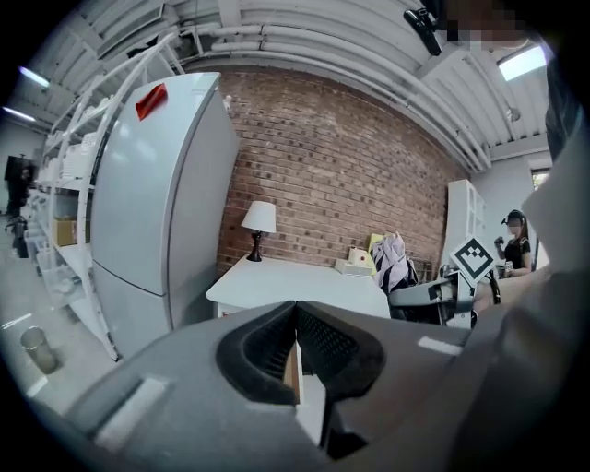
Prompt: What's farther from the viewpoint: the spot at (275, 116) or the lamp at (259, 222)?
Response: the spot at (275, 116)

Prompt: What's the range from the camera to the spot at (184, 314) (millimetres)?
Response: 510 mm

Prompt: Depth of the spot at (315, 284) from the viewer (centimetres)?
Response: 68.3 cm

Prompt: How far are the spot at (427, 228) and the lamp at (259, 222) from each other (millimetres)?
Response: 1638 mm

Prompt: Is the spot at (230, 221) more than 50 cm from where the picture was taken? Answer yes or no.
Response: yes

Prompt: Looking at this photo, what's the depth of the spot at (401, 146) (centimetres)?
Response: 108.4 cm

